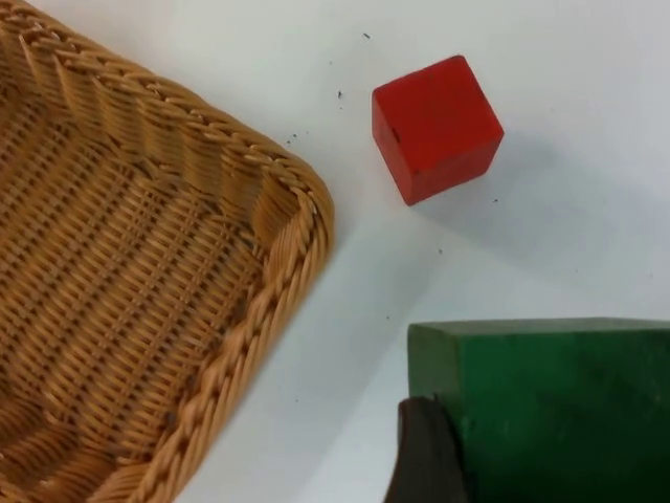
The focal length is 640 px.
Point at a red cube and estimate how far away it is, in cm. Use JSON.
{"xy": [437, 129], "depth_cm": 30.7}
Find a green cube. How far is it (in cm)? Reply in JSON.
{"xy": [545, 409], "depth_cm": 10.1}
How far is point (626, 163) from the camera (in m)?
0.351
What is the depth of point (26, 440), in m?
0.301
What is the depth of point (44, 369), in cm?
33.1
